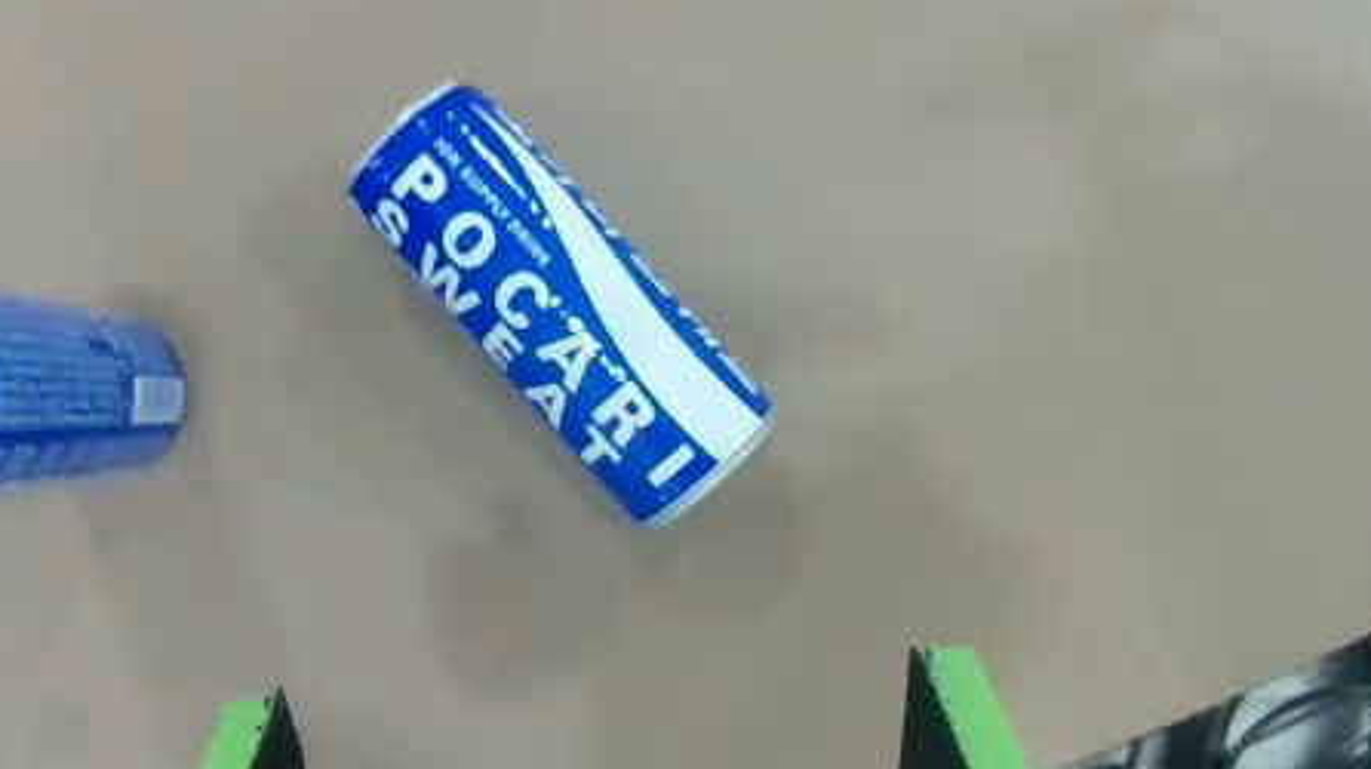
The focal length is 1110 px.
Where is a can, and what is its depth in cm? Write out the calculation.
Pixel: (502, 235)
Endpoints: (397, 118), (721, 480)
Size in the image = √((721 - 397)² + (480 - 118)²) = 486 px
Physical size ≈ 13.2 cm
Depth = focal length · physical size / size in the image = 1110 · 13.2 / 486 = 30.1 cm
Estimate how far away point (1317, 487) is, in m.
0.332
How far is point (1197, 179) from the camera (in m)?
0.335
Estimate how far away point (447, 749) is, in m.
0.348
